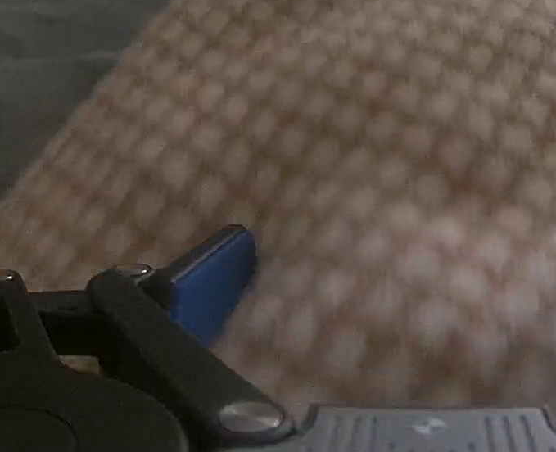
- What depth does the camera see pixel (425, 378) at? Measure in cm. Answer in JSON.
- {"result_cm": 11.3}
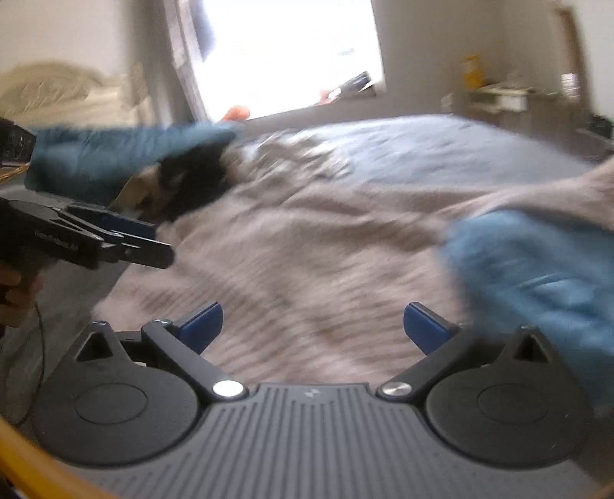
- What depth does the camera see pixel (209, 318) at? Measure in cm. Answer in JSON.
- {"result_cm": 11.1}
